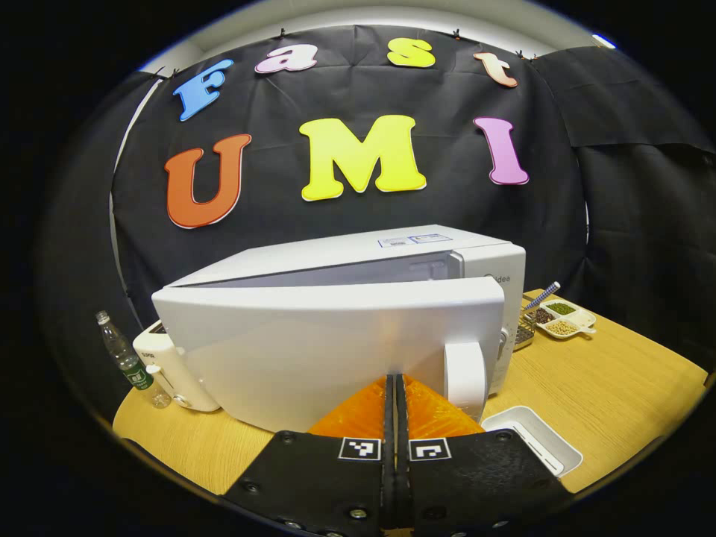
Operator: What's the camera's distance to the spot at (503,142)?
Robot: 58.4 cm
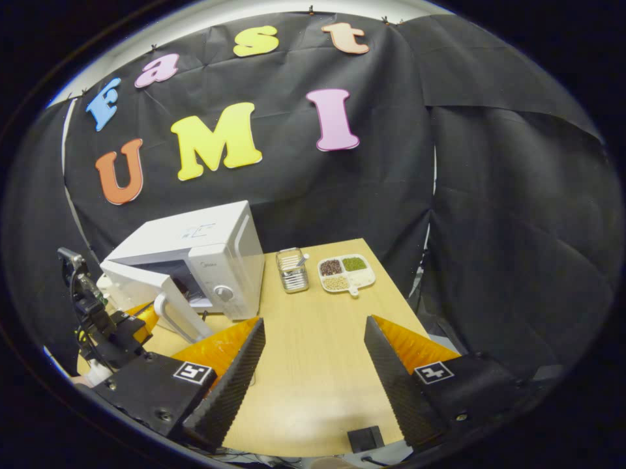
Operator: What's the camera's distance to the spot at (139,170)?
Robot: 63.5 cm
